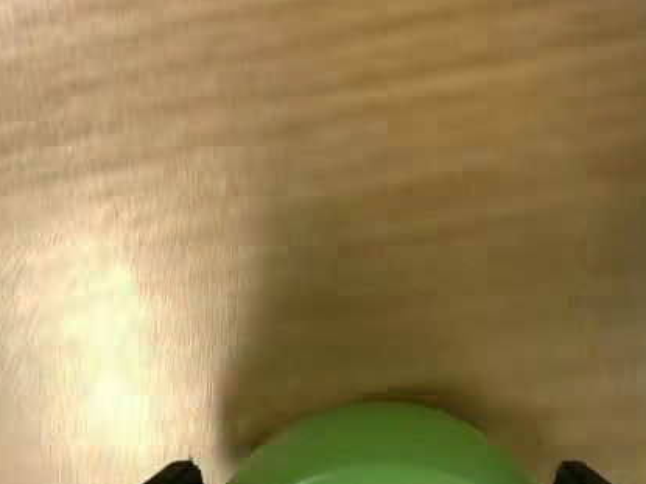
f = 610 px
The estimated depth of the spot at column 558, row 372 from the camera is 99 millimetres.
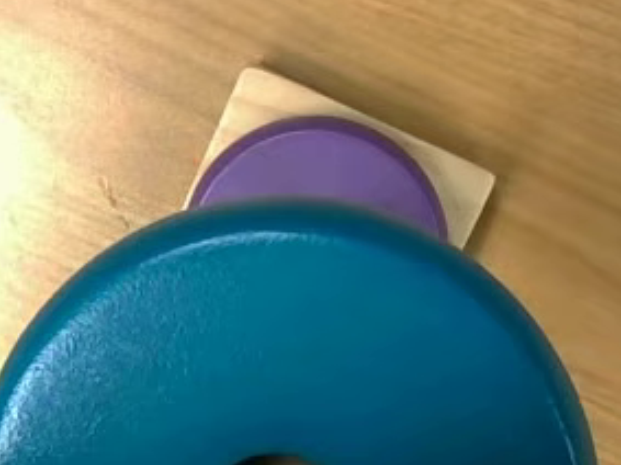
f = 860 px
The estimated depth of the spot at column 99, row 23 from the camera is 272 millimetres.
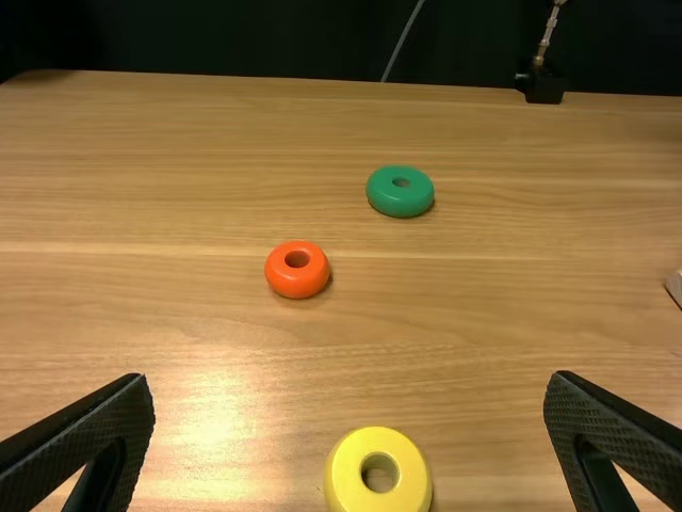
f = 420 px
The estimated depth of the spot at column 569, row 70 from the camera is 642 millimetres.
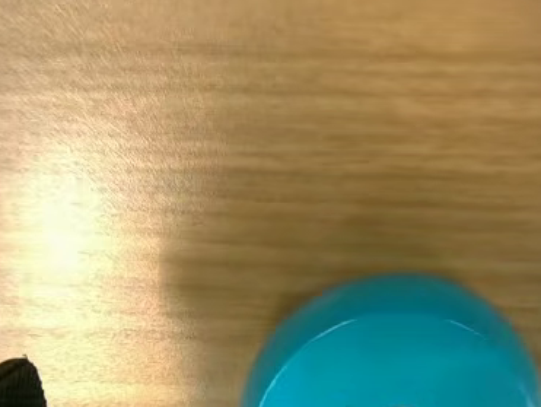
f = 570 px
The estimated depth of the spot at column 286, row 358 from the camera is 111 millimetres.
